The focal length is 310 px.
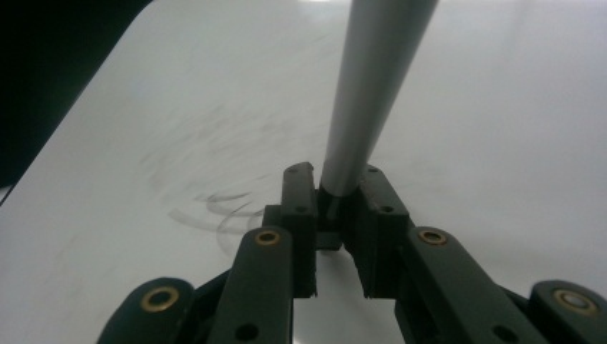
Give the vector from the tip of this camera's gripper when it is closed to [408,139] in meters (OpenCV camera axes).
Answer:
(0.033, -0.019, 0.010)

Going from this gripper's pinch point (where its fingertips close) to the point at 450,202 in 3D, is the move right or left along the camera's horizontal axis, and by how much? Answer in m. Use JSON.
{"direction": "right", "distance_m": 0.041}

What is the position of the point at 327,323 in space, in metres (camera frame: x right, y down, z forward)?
(0.008, 0.052, 0.107)

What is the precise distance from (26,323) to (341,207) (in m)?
0.206

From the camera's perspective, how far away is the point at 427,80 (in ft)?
0.428

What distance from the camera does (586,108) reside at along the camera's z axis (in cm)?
10.1

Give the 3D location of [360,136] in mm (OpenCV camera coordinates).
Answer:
(12, -7, 67)

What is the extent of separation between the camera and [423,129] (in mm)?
122

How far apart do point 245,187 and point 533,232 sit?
112 millimetres

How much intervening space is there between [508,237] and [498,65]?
6.8cm

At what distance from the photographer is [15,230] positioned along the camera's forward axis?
227 mm

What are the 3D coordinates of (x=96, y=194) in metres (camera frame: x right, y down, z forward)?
(-0.134, 0.015, 0.201)

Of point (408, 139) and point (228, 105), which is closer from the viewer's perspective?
point (408, 139)

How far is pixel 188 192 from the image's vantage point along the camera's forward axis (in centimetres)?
16.4

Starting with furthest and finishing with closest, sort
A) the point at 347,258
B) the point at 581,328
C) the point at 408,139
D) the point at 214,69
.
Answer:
the point at 214,69
the point at 408,139
the point at 347,258
the point at 581,328

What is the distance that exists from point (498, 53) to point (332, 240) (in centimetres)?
9.9

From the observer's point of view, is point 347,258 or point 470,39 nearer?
point 347,258

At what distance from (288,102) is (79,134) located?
190 millimetres

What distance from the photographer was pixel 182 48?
23.0 cm

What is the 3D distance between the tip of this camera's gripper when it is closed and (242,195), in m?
0.051

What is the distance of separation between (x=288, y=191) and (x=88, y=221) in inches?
6.69

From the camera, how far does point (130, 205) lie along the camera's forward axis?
7.10 inches

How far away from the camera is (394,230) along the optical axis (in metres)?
0.072

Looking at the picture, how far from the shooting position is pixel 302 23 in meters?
0.181

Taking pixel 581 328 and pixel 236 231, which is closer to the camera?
pixel 581 328

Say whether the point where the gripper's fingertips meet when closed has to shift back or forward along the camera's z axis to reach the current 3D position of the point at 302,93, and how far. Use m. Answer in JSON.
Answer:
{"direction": "forward", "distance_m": 0.045}

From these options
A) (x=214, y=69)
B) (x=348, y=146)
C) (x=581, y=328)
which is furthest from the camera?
(x=214, y=69)
